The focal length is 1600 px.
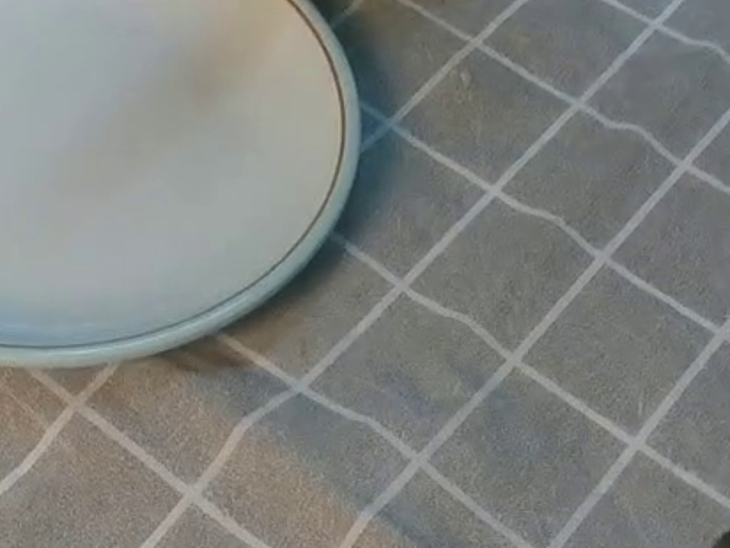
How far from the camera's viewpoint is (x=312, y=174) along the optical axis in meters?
0.461

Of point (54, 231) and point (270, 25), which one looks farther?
point (270, 25)

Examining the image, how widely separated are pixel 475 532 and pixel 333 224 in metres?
0.094

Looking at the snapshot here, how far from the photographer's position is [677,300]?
0.471m

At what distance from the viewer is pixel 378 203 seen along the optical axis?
0.478m

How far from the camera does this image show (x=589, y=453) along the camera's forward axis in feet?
1.427

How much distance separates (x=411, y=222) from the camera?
475 millimetres

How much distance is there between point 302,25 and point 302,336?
0.105 metres

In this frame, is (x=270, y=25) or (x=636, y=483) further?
(x=270, y=25)

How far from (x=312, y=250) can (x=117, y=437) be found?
2.94 inches

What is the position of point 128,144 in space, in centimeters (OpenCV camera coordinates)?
(-7.0, -3.8, 46.9)

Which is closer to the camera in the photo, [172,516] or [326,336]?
[172,516]

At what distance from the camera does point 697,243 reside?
1.588 ft

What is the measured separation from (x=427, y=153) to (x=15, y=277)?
13.5 centimetres

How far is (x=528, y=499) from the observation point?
424mm

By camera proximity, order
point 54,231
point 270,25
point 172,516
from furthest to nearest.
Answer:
point 270,25 > point 54,231 > point 172,516

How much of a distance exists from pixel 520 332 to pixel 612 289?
0.107 feet

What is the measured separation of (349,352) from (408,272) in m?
0.034

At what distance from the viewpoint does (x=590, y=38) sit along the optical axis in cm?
53.2

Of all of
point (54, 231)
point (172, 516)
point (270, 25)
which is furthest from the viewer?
point (270, 25)

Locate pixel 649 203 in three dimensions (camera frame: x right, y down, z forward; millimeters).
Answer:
(85, -21, 491)

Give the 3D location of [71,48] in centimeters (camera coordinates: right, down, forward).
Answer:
(-9.1, -7.0, 48.8)

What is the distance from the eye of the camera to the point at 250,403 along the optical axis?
0.426 meters
